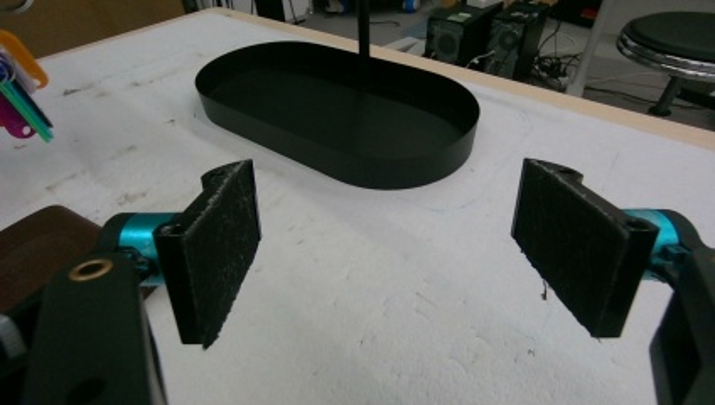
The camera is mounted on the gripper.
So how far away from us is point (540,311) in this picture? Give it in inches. 7.8in.
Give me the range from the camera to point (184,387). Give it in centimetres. 17.9cm.
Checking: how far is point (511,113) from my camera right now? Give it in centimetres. 35.1cm.
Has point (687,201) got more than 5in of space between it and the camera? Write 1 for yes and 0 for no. 1
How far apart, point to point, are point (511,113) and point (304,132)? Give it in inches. 7.9in.
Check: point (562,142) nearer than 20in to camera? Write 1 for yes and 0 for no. 1
